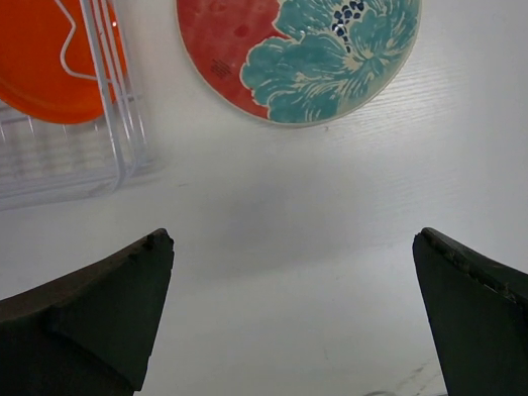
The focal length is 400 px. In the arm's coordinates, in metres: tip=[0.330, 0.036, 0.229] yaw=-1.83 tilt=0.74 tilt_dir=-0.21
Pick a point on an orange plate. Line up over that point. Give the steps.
Orange plate: at (19, 29)
Spot straight below the gripper: (305, 174)
Offset right in the image ≈ -0.202 m
Offset up in the image ≈ 0.116 m
Image right, in the arm's axes = (cos(yaw), sin(yaw)) = (cos(-1.83), sin(-1.83)) = (-0.256, -0.967)
Image up, in the arm's axes = (-sin(yaw), cos(yaw)) = (0.967, -0.256)
Move = offset right * image right + offset up * image up = -0.202 * (-0.256, -0.967) + 0.116 * (0.967, -0.256) = (0.164, 0.166) m
Goal = tip + move = (0.330, 0.036) + (0.164, 0.166) = (0.494, 0.202) m
Length of the move = sqrt(0.164^2 + 0.166^2) = 0.233 m
Lined up before moving (within 0.02 m)? 0.233 >= 0.02, so no
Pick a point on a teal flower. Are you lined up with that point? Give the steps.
Teal flower: at (348, 14)
Spot straight below the gripper: (305, 174)
Offset right in the image ≈ 0.041 m
Offset up in the image ≈ 0.143 m
Image right, in the arm's axes = (cos(yaw), sin(yaw)) = (cos(-1.83), sin(-1.83)) = (-0.256, -0.967)
Image up, in the arm's axes = (-sin(yaw), cos(yaw)) = (0.967, -0.256)
Move = offset right * image right + offset up * image up = 0.041 * (-0.256, -0.967) + 0.143 * (0.967, -0.256) = (0.128, -0.076) m
Goal = tip + move = (0.330, 0.036) + (0.128, -0.076) = (0.458, -0.040) m
Length of the move = sqrt(0.128^2 + (-0.076)^2) = 0.149 m
Lined up (within 0.02 m)? 0.149 >= 0.02, so no
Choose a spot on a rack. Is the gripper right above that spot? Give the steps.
Rack: at (27, 161)
Spot straight below the gripper: (305, 174)
Offset right in the image ≈ -0.275 m
Offset up in the image ≈ 0.016 m
Image right, in the arm's axes = (cos(yaw), sin(yaw)) = (cos(-1.83), sin(-1.83)) = (-0.256, -0.967)
Image up, in the arm's axes = (-sin(yaw), cos(yaw)) = (0.967, -0.256)
Move = offset right * image right + offset up * image up = -0.275 * (-0.256, -0.967) + 0.016 * (0.967, -0.256) = (0.086, 0.262) m
Goal = tip + move = (0.330, 0.036) + (0.086, 0.262) = (0.416, 0.298) m
Length of the move = sqrt(0.086^2 + 0.262^2) = 0.276 m
Lined up (within 0.02 m)? 0.276 >= 0.02, so no
